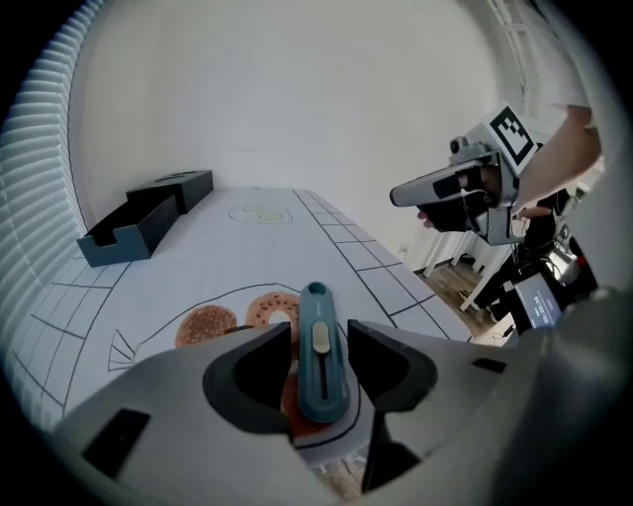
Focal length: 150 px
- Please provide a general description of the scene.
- A gripper with black fingers is positioned over a white surface printed with line drawings and pictures of food. Dark open containers rest toward the left near window blinds, and a person on the right holds another device bearing a black-and-white square marker. A plain pale wall fills the background.
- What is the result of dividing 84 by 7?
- 12
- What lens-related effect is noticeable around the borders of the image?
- Fisheye distortion with dark corners
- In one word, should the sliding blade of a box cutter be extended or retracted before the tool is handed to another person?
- Retracted
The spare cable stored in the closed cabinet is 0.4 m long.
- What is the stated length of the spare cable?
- 0.4 m
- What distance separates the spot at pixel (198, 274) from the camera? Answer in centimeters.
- 13.4 centimetres
